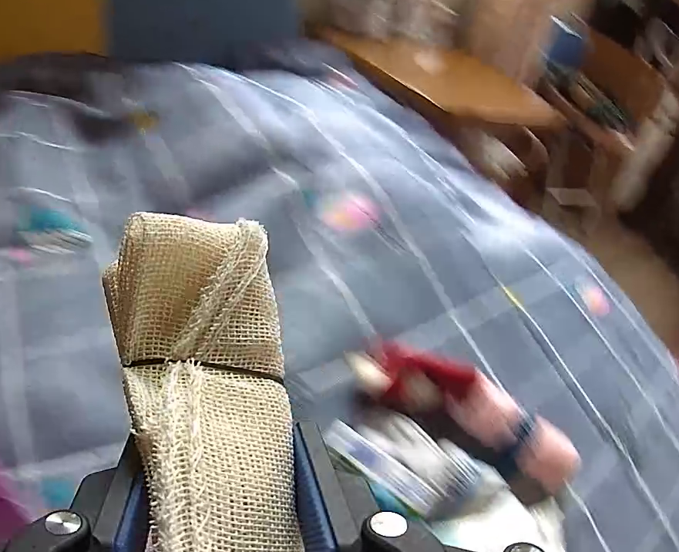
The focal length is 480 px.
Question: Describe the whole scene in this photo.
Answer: A gripper holds a folded piece of beige woven fabric above a bed-like surface covered in a grey-blue cloth with pale lines and colourful spots. A pile of red, pink and white items lies on the cloth. Wooden furniture and some clutter are blurred in the background.

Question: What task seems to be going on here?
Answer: Picking up or moving folded fabric

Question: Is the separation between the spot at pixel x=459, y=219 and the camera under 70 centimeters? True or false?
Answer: true

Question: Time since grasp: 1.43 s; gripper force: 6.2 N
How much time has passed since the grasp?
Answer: 1.43 s have passed since the grasp.

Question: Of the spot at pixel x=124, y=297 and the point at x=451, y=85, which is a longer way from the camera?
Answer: It would be the point at x=451, y=85.

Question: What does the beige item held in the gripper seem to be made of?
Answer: It seems to be made of a coarse woven fabric like burlap.

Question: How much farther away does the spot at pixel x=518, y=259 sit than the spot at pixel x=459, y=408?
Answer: Around 21.9 centimeters deeper.

